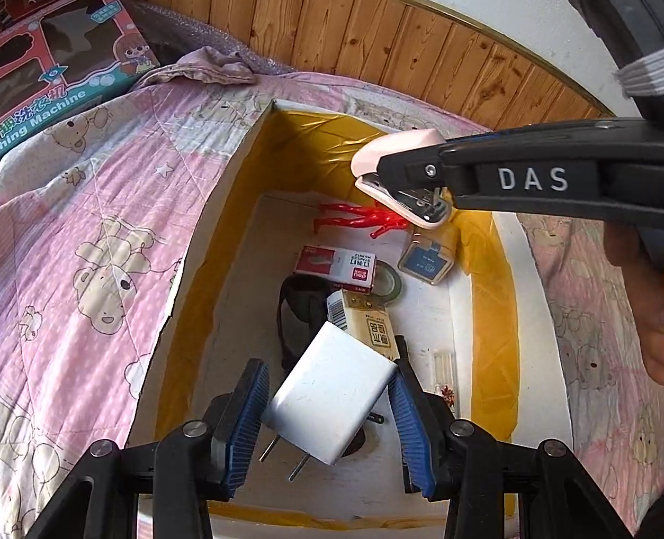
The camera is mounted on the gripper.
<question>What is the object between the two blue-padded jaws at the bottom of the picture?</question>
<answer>A white plug adapter</answer>
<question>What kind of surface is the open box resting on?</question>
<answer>A pink quilt with a bear print</answer>
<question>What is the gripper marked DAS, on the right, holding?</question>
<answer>It is holding a small pink stapler-like object.</answer>
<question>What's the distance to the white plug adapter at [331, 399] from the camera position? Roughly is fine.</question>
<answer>10cm</answer>
